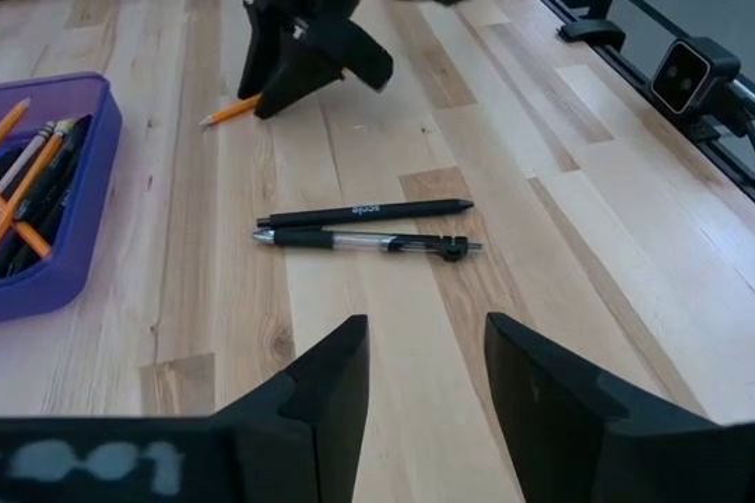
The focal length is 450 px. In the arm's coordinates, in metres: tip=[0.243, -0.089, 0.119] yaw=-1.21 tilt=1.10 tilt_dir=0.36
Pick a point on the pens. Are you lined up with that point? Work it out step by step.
Pens: at (364, 242)
Where the gripper would land, going straight down: (414, 491)
Error right in the image ≈ -0.027 m
Error up in the image ≈ 0.143 m
Image right, in the arm's axes = (cos(yaw), sin(yaw)) = (cos(-1.21), sin(-1.21)) = (0.353, -0.936)
Image up, in the arm's axes = (-sin(yaw), cos(yaw)) = (0.936, 0.353)
Move = error right · image right + error up · image up = -0.027 · (0.353, -0.936) + 0.143 · (0.936, 0.353) = (0.124, 0.076) m
Target = tip + move = (0.243, -0.089) + (0.124, 0.076) = (0.367, -0.013) m
Length of the move = √(0.124² + 0.076²) = 0.145 m
Lined up (within 0.02 m)? 0.145 ≥ 0.02, so no
